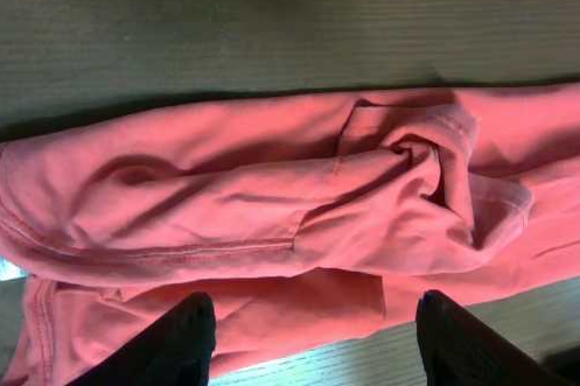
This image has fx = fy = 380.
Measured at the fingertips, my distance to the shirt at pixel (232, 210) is 11.5 cm.
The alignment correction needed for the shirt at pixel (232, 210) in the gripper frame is 4.4 cm left and 3.2 cm down.
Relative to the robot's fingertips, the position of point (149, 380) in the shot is lower.
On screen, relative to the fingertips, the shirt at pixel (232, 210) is higher.
